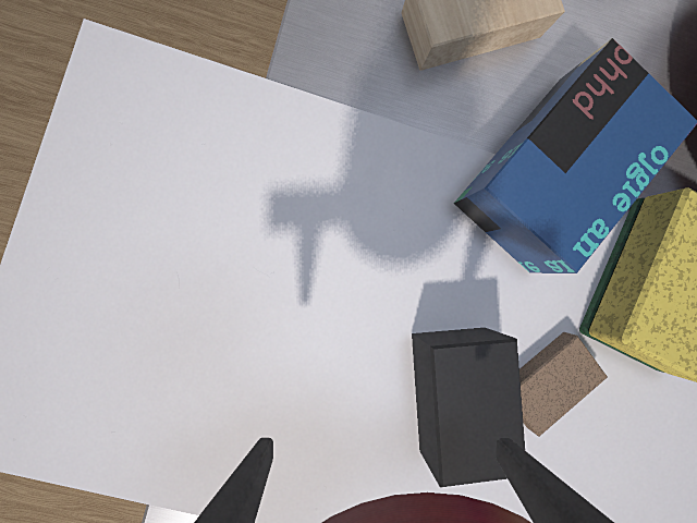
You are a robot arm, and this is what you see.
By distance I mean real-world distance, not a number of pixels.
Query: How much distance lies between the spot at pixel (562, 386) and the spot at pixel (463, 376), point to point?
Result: 3 inches
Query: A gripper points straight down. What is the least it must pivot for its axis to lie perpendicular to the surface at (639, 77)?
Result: 0°
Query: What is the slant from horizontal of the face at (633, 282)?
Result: 90°
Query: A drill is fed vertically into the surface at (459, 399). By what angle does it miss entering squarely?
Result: 0°
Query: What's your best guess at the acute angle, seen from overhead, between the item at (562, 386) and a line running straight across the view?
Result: 37°
